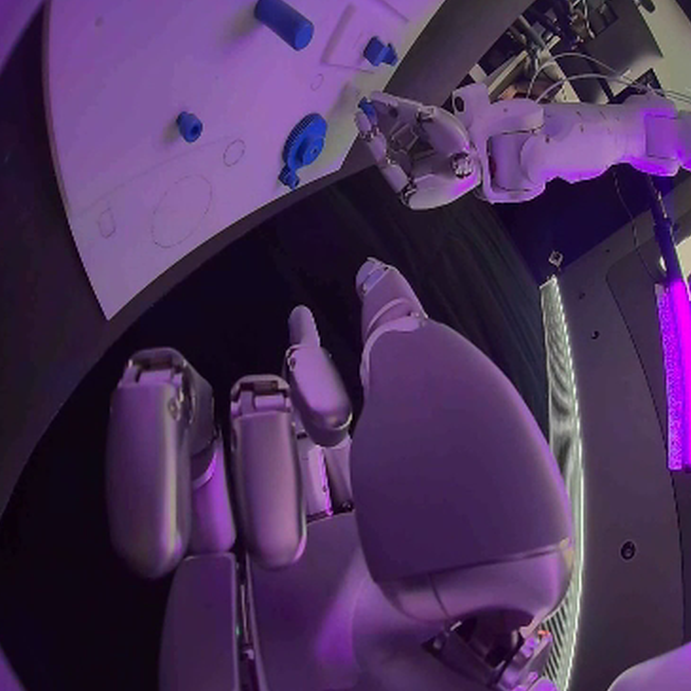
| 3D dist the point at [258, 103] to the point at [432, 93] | 0.51 metres. |
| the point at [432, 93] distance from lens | 0.48 metres. |
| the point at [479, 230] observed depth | 1.80 metres. |
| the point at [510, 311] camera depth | 1.74 metres. |
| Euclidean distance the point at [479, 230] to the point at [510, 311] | 0.58 metres. |
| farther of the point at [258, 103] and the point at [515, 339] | The point at [515, 339]. |
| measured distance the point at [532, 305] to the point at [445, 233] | 1.68 metres. |
